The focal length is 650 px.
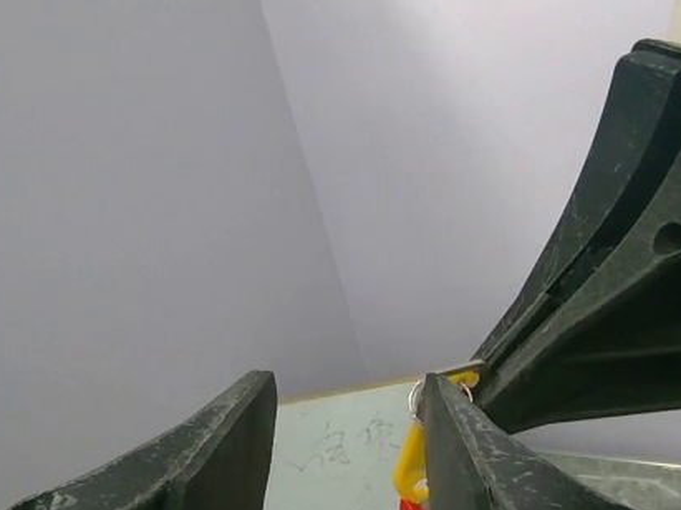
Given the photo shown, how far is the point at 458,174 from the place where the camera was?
2.906 feet

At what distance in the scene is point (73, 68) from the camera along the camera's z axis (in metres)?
0.774

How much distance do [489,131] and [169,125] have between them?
413 mm

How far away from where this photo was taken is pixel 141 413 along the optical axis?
81.5 centimetres

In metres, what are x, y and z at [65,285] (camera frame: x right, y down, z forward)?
(-0.314, 0.036, 0.756)

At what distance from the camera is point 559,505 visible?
0.232ft

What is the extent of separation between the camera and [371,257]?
1.029 meters

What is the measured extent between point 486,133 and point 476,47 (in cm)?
10.5

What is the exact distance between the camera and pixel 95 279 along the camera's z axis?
0.783 meters

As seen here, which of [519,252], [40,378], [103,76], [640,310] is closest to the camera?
[640,310]

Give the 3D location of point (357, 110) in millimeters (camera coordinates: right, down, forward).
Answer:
(25, -208, 957)

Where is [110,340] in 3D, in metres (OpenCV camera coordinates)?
(-0.278, 0.104, 0.792)

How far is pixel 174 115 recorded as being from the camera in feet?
2.866

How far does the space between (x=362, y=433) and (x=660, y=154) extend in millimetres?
747

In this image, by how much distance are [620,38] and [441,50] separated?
225 mm

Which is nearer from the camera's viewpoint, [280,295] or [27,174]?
[27,174]

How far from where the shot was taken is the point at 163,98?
862 millimetres

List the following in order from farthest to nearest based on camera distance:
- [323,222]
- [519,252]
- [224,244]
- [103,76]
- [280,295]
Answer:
1. [323,222]
2. [280,295]
3. [224,244]
4. [519,252]
5. [103,76]

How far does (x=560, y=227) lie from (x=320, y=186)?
86.1 centimetres

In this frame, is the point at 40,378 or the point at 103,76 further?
the point at 103,76

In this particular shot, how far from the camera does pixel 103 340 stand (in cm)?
78.5

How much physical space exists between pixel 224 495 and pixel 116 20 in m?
0.827

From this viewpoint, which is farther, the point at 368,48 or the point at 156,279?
the point at 368,48
